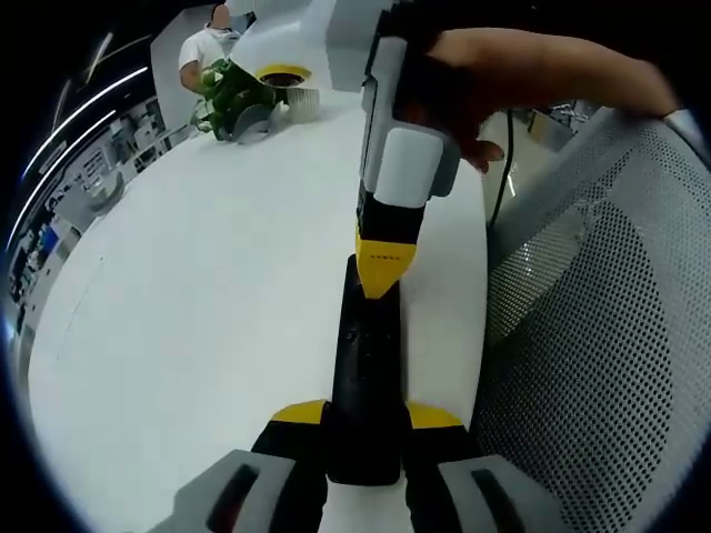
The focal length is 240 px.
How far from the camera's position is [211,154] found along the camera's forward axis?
1.322 ft

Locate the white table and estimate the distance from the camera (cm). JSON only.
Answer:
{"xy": [200, 289], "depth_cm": 17.2}

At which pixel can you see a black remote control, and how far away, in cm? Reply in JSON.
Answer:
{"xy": [364, 355], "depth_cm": 11.5}

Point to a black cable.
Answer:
(509, 154)

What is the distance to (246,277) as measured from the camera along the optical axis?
0.585 feet

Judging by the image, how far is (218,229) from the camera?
0.221 metres

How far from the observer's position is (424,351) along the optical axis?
5.45 inches

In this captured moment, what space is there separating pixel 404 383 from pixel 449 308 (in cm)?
6.1

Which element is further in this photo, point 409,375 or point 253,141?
point 253,141

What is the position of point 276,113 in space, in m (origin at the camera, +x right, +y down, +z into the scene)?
(-0.229, -0.429, 0.442)

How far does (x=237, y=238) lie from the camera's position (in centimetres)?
20.9

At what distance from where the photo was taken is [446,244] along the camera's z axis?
7.63 inches

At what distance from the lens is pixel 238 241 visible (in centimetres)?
20.6

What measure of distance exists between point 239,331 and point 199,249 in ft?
0.414

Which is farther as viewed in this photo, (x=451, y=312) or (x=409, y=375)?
(x=451, y=312)

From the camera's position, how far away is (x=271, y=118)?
427 mm

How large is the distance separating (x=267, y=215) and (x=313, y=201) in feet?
0.174

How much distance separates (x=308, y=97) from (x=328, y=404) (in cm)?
60.8

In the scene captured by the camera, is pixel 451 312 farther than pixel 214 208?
No

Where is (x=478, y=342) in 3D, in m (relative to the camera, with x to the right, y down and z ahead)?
(0.073, 0.039, 0.139)
